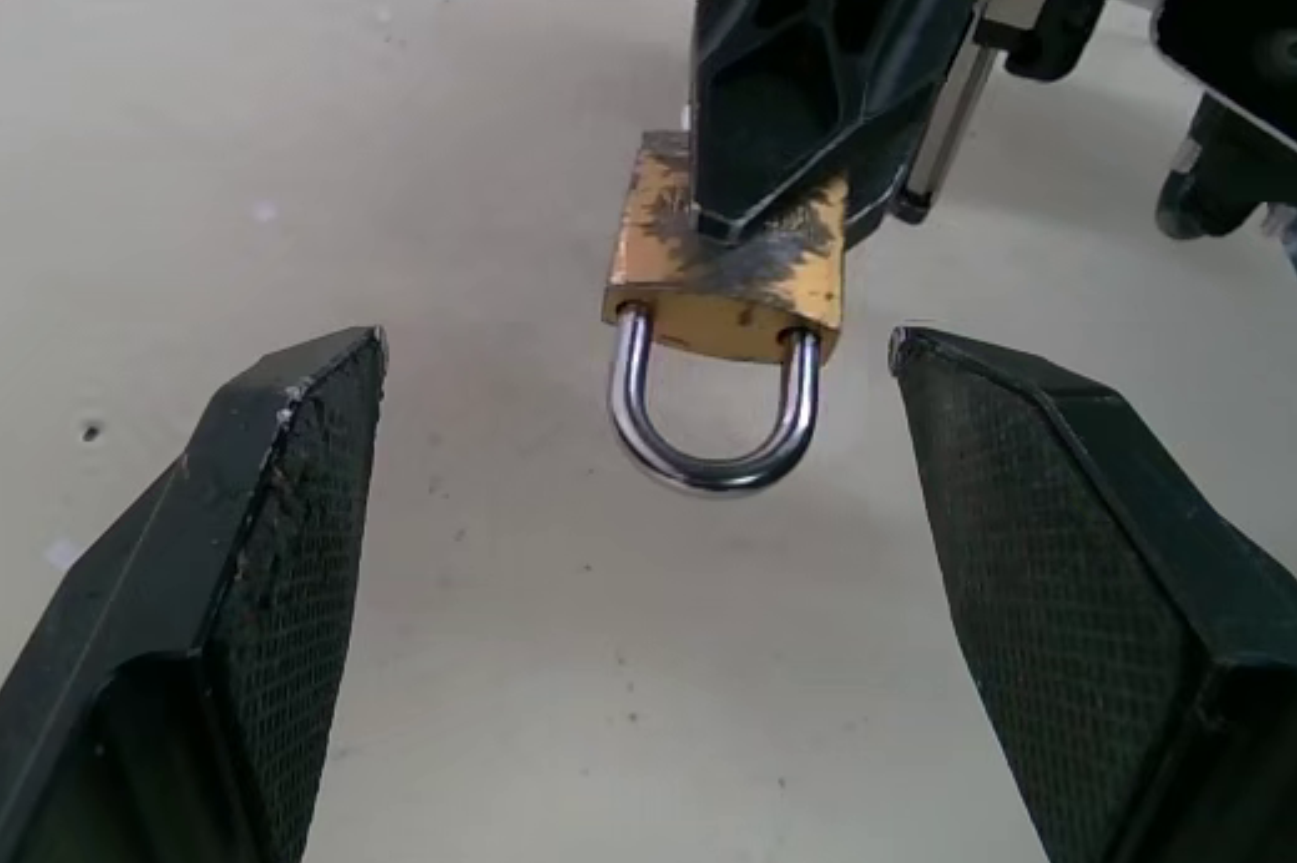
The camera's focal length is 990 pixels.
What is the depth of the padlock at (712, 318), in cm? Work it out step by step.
Physical size ≈ 2.5 cm
Edge pixels: (605, 294), (833, 346)
Size in the image = √((833 - 605)² + (346 - 294)²) = 234 px
Distance from the camera = focal length × physical size / size in the image = 990 × 2.5 / 234 = 10.6 cm
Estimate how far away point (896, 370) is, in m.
0.11
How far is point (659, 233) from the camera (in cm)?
10.9
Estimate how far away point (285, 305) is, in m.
0.21
